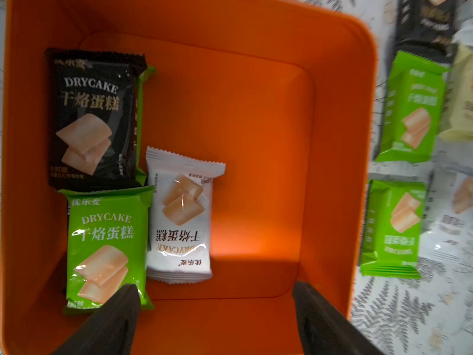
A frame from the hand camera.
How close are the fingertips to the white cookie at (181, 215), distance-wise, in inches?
Around 2.2 inches to the white cookie at (181, 215).
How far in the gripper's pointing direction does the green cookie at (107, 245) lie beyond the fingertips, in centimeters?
Close to 2.8 centimeters.
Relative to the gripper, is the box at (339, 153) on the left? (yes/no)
No
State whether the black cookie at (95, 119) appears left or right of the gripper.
The answer is left.
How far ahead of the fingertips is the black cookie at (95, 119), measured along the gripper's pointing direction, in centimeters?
Approx. 5.4 centimeters.
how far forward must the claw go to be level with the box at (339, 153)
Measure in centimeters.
About 7.2 centimeters along the axis.
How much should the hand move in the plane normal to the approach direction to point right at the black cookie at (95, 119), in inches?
The gripper should go 2.6 inches to the left and 2.5 inches up.
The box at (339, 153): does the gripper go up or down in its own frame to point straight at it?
For pointing at the box at (339, 153), the required vertical shift in the gripper's frame is up.
